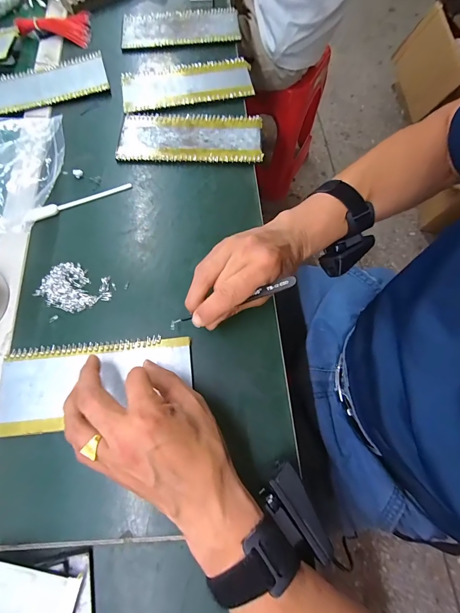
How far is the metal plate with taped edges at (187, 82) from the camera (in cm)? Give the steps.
Opposite edges: (122, 94), (250, 76)
True size ≈ 20.1 cm
Size in pixels = √((250 − 122)² + (94 − 76)²) = 129 px
Focal length ≈ 290 px
Distance = focal length × true size ÷ size in pixels = 290 × 20.1 ÷ 129 = 45.2 cm
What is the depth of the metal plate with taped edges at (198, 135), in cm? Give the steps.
Opposite edges: (119, 137), (261, 139)
True size ≈ 20.3 cm
Size in pixels = √((261 − 119)² + (139 − 137)²) = 142 px
Distance = focal length × true size ÷ size in pixels = 290 × 20.3 ÷ 142 = 41.5 cm
